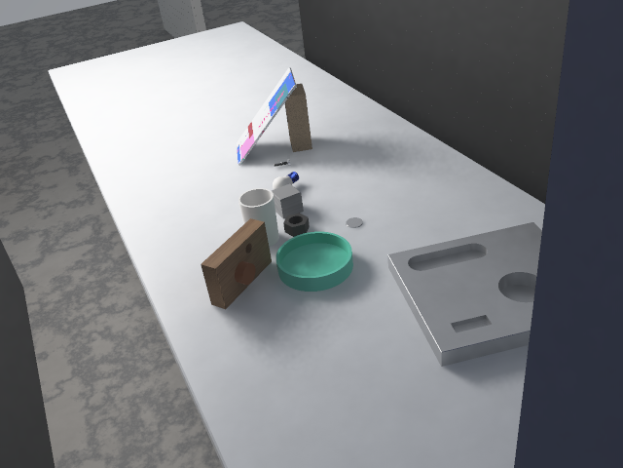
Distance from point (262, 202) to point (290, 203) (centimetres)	5.5 centimeters
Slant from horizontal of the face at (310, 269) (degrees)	0 deg
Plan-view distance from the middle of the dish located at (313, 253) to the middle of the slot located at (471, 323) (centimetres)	23.1 centimeters
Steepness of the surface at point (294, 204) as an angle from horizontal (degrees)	90 deg
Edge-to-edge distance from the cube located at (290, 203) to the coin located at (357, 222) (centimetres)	7.4 centimeters
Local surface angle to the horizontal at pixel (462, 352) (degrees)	89 deg
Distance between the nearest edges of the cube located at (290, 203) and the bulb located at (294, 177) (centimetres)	2.3 centimeters
